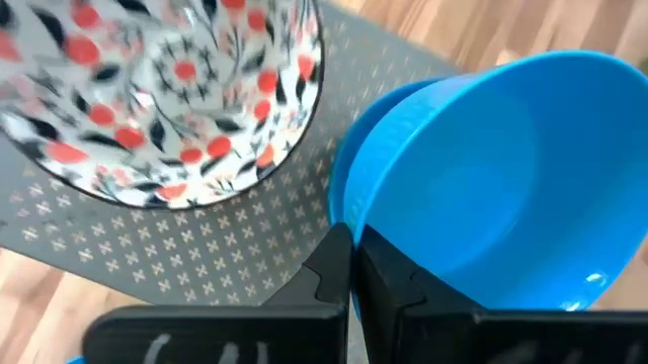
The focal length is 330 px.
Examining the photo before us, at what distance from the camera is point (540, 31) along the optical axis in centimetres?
38.8

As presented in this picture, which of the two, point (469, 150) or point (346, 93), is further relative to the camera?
point (346, 93)

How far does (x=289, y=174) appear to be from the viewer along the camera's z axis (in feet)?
0.75

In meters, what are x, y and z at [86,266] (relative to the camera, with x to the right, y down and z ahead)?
(-0.153, 0.052, 0.207)

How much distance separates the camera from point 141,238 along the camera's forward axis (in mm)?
213

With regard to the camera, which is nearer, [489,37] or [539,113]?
[539,113]

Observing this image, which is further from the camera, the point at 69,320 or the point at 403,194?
the point at 69,320

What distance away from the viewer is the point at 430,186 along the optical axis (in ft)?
0.48

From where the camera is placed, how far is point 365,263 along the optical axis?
0.08 metres

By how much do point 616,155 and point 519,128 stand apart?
37 mm

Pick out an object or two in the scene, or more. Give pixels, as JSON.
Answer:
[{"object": "floral bowl", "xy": [152, 91]}]

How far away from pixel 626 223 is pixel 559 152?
3.9cm

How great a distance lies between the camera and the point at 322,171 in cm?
23.2

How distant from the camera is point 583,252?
0.473ft

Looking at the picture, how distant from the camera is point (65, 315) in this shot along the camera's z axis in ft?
1.05

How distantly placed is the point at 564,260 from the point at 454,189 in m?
0.06

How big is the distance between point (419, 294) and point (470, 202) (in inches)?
4.24

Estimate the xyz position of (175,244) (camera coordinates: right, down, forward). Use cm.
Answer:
(-9.9, 3.9, 21.4)
